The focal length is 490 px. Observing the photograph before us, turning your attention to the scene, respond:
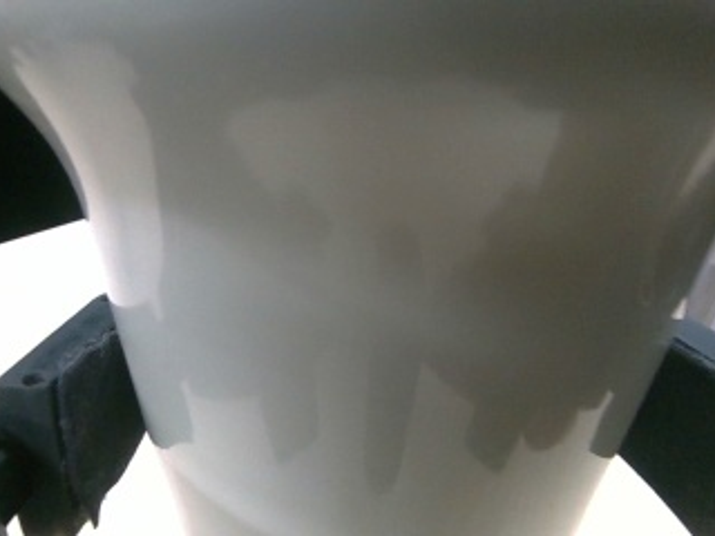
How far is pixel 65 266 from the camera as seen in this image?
478mm

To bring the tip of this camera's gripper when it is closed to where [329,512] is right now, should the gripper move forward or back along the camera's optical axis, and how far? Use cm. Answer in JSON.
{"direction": "back", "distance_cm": 4.8}

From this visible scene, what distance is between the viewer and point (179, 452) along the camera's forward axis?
0.069 metres

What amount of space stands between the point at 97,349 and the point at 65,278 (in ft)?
1.500

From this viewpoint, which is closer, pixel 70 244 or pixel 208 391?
pixel 208 391

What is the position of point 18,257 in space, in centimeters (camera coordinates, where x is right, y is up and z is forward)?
(-36.4, 1.1, 49.3)

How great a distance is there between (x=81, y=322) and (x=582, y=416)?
7.4cm

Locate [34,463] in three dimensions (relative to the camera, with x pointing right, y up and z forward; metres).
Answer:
(-0.044, -0.026, 0.062)

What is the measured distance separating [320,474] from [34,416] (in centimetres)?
3.8

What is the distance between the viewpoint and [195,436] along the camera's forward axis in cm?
6.5

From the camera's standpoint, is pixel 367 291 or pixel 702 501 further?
pixel 702 501

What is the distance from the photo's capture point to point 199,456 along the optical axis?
2.63 inches

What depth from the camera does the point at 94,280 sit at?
45.2 centimetres

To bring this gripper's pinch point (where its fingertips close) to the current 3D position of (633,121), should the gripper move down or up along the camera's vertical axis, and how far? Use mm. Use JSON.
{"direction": "up", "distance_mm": 19}

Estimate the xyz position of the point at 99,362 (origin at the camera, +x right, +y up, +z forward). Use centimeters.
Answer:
(-3.8, -1.4, 6.9)

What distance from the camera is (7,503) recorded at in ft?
0.194

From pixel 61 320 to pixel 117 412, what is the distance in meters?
0.374

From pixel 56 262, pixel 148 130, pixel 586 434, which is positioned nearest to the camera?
pixel 148 130

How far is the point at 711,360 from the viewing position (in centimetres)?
7.2

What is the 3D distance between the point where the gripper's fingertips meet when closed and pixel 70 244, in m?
0.533

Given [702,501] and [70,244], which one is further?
[70,244]

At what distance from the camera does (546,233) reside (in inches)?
1.89

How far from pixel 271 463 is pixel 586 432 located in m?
0.042

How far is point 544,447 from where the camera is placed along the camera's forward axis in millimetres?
63

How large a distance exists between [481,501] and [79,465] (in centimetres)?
5.5

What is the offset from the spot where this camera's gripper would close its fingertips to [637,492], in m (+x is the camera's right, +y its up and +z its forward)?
(0.144, -0.110, 0.148)

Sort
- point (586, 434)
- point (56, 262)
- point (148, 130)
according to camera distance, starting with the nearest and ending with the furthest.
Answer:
1. point (148, 130)
2. point (586, 434)
3. point (56, 262)
